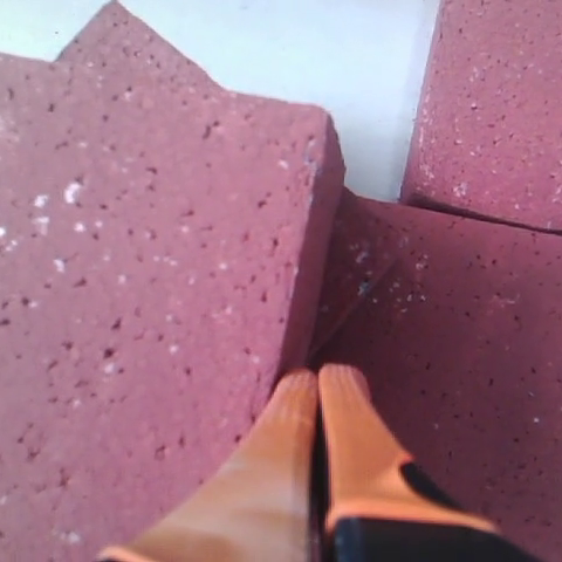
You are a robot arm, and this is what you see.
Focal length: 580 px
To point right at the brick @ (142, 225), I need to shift 3.9cm to the left and 3.4cm up.
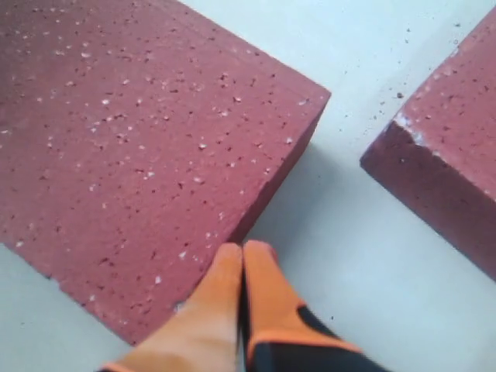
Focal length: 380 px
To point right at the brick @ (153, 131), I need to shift 3.4cm to the left and 3.6cm up.
